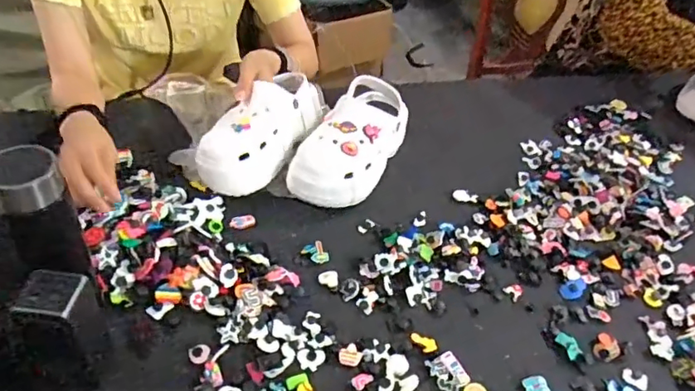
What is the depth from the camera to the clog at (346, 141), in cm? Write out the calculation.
Edge pixels: (388, 83), (312, 204)
Real size across the view ≈ 21.0 cm
Size in pixels = √((388 − 312)² + (204 − 83)²) = 143 px
Focal length ≈ 540 px
Distance = focal length × real size ÷ size in pixels = 540 × 21.0 ÷ 143 = 79.3 cm
